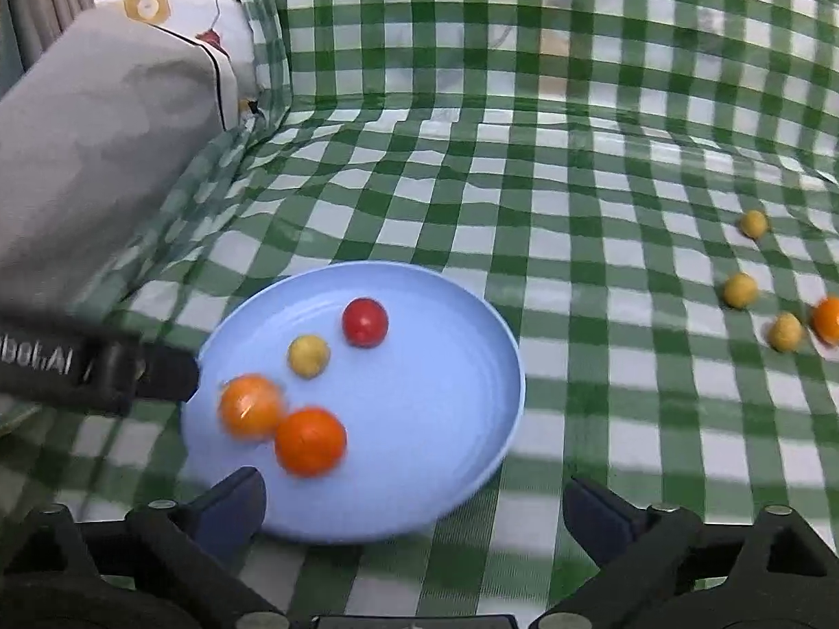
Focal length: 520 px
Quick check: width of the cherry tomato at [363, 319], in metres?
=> That'd be about 0.029 metres.
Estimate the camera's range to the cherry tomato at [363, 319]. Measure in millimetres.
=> It's about 318 millimetres away.
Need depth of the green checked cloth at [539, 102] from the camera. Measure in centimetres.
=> It's about 53.6 centimetres away.
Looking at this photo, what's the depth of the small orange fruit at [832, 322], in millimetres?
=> The small orange fruit at [832, 322] sits about 302 millimetres away.
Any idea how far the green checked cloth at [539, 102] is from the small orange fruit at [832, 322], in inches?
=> About 15.7 inches apart.
